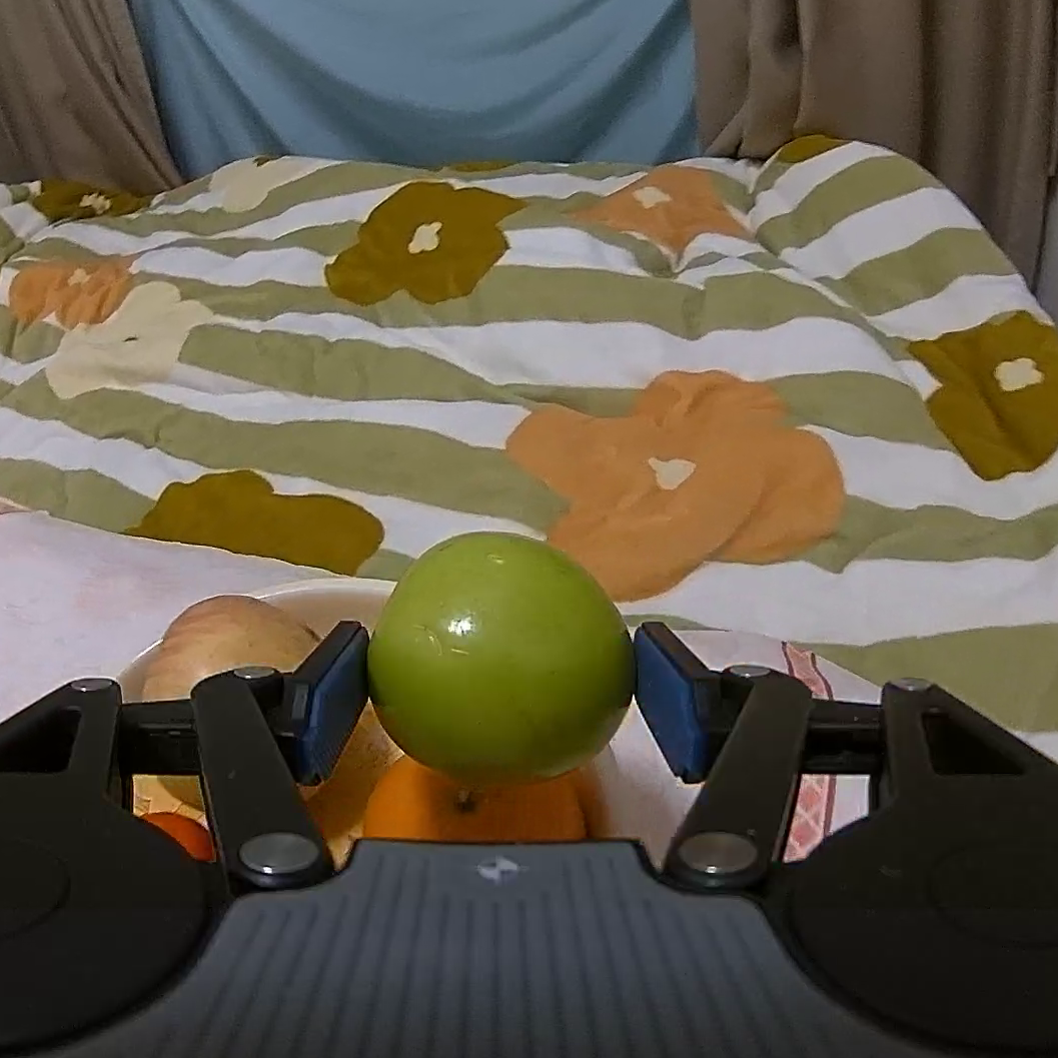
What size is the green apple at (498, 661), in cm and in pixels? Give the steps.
Actual span: about 4.8 cm
Endpoints: (387, 600), (618, 727)
Apparent span = sqrt((618 - 387)^2 + (727 - 600)^2) = 264 px
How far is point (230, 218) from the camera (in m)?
1.140
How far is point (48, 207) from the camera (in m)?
1.244
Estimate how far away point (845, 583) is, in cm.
49.4
